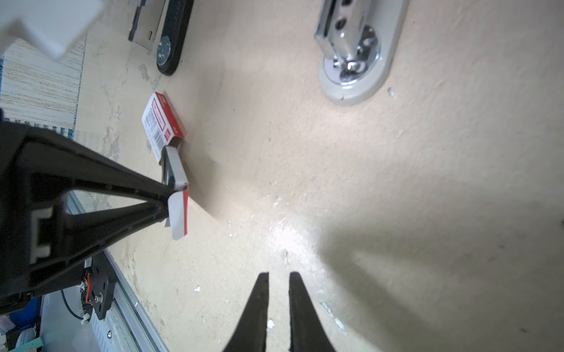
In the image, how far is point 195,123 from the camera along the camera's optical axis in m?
0.192

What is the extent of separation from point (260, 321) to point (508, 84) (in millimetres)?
125

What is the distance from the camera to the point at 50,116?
0.469m

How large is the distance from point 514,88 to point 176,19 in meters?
0.261

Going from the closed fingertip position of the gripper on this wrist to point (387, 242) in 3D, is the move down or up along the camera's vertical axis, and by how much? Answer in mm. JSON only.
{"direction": "up", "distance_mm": 18}

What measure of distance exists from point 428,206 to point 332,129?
0.194ft

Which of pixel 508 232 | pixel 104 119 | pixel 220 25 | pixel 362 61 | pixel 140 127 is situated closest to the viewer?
pixel 508 232

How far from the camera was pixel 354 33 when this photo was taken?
84mm

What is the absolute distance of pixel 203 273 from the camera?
177 mm

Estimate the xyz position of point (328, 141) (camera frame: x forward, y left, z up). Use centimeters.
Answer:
(11.7, -2.9, 1.8)

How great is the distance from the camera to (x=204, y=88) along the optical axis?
18.5cm

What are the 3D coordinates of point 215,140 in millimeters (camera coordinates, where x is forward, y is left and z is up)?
(174, 56, 28)

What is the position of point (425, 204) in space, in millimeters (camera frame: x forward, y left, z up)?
(91, -67, -13)

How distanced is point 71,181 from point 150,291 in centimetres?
19.0

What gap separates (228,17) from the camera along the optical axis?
17.0cm

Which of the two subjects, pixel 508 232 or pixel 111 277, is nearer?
pixel 508 232

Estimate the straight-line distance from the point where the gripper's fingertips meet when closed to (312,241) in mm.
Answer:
35

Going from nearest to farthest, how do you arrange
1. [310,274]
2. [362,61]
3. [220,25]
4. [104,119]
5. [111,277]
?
[362,61] → [310,274] → [220,25] → [111,277] → [104,119]

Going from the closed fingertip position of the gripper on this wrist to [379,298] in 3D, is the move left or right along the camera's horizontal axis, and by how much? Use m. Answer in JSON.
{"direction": "right", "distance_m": 0.051}

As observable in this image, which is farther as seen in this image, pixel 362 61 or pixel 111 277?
pixel 111 277

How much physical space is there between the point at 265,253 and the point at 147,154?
0.656ft

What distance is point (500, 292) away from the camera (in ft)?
0.251

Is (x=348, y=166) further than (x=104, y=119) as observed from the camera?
No

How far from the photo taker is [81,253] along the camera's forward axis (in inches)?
4.25

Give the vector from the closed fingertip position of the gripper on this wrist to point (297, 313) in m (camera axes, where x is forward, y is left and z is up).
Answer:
(-0.025, -0.008, 0.005)

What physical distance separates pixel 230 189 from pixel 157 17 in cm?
17.6

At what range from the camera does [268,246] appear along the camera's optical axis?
5.43 inches
